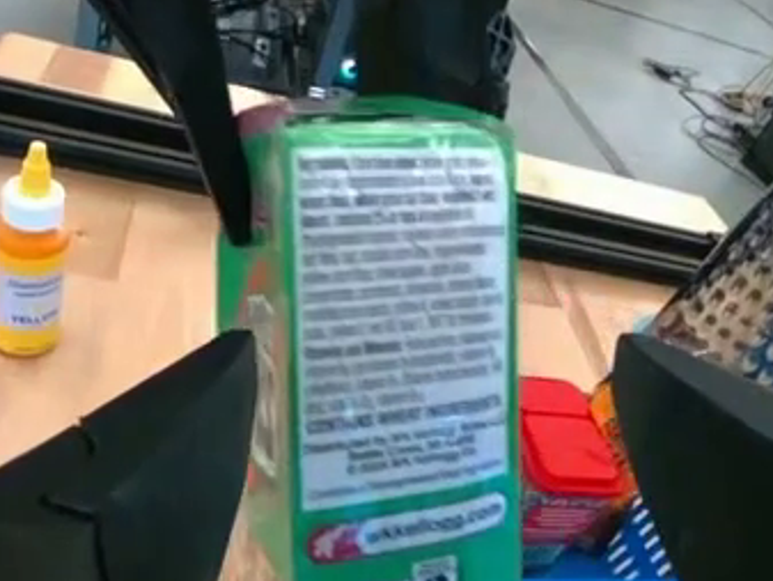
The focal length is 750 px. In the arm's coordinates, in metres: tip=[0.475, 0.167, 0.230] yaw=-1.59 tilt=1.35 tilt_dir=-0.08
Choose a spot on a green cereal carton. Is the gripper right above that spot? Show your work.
Green cereal carton: at (368, 285)
Where the gripper would land: (404, 453)
Offset right in the picture ≈ -0.012 m
Offset up in the picture ≈ 0.013 m
Picture right, in the arm's axes = (cos(yaw), sin(yaw)) = (cos(-1.59), sin(-1.59)) = (-0.019, -1.000)
Picture up, in the arm's axes = (-sin(yaw), cos(yaw)) = (1.000, -0.019)
Move = offset right * picture right + offset up * picture up = -0.012 * (-0.019, -1.000) + 0.013 * (1.000, -0.019) = (0.013, 0.012) m
Goal = tip + move = (0.475, 0.167) + (0.013, 0.012) = (0.488, 0.179) m
Distance to move = sqrt(0.013^2 + 0.012^2) = 0.018 m
Lined up (within 0.02 m)? 0.018 < 0.02, so yes
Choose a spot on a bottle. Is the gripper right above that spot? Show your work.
Bottle: at (33, 242)
Where the gripper would land: (404, 453)
Offset right in the picture ≈ -0.131 m
Offset up in the picture ≈ 0.207 m
Picture right, in the arm's axes = (cos(yaw), sin(yaw)) = (cos(-1.59), sin(-1.59)) = (-0.019, -1.000)
Picture up, in the arm's axes = (-sin(yaw), cos(yaw)) = (1.000, -0.019)
Move = offset right * picture right + offset up * picture up = -0.131 * (-0.019, -1.000) + 0.207 * (1.000, -0.019) = (0.209, 0.127) m
Goal = tip + move = (0.475, 0.167) + (0.209, 0.127) = (0.684, 0.294) m
Distance to move = sqrt(0.209^2 + 0.127^2) = 0.245 m
Lined up (within 0.02 m)? 0.245 >= 0.02, so no
